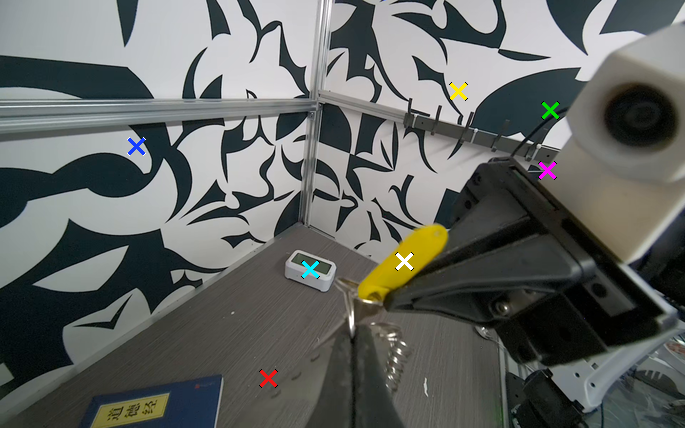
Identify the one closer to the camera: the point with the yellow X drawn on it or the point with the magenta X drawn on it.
point with the magenta X drawn on it
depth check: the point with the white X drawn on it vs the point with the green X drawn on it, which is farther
point with the green X drawn on it
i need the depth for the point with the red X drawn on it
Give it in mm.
463
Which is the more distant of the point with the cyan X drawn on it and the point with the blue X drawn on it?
point with the cyan X drawn on it
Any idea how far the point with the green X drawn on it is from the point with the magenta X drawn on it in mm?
571
